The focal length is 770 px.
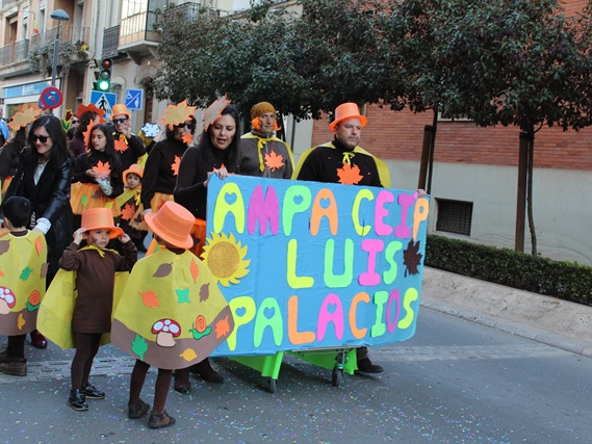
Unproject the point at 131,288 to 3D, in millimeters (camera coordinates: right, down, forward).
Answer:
(-901, 365, 4210)

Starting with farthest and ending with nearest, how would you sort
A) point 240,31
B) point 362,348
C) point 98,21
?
point 98,21 → point 240,31 → point 362,348

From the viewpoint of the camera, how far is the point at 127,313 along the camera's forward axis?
4229mm

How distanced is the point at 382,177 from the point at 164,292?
2386 millimetres

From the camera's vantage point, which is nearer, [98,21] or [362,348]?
[362,348]

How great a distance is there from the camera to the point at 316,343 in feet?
17.3

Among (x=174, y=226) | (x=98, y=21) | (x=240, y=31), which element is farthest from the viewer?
(x=98, y=21)

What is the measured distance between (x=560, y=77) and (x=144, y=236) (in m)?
5.51

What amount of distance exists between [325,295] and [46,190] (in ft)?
7.08

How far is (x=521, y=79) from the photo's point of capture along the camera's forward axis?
9313 millimetres

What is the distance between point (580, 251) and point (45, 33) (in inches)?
1385

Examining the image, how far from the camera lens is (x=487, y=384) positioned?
19.9 ft

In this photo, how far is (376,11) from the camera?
1267 cm

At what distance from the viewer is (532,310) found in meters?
8.78

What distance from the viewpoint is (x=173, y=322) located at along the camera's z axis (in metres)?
4.14

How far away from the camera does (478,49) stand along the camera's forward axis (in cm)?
933

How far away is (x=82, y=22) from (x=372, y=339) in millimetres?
36775

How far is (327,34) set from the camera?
13.1 m

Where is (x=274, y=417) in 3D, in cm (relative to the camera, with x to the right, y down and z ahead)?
(-13, 120, 474)

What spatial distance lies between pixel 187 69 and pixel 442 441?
601 inches

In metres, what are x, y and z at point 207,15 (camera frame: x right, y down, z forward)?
(-2.52, -5.91, 21.97)

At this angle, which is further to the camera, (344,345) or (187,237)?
(344,345)
